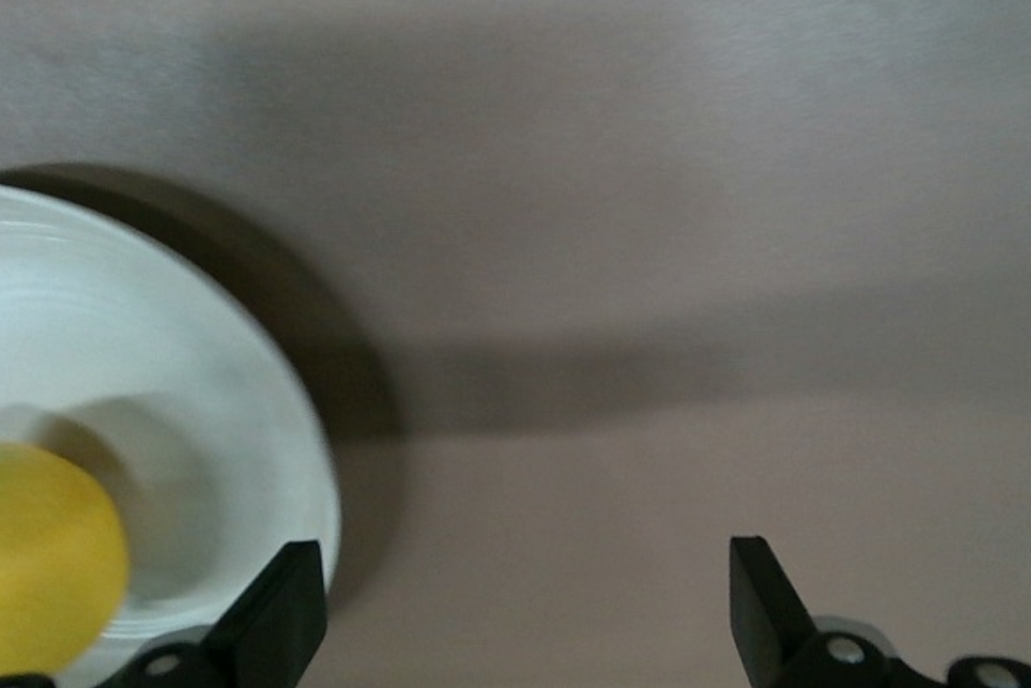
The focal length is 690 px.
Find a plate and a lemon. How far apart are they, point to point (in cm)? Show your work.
Plate: pixel (138, 372), depth ≈ 22.7 cm
Lemon: pixel (63, 556), depth ≈ 20.7 cm
Difference in the image plane ≈ 5.4 cm
Depth difference = 22.7 − 20.7 = 2.0 cm
Total distance = √(difference in the image plane² + depth difference²) = √(5.4² + 2.0²) = 5.8 cm
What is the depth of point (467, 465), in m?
0.241
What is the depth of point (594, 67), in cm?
19.6
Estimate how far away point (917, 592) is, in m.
0.255
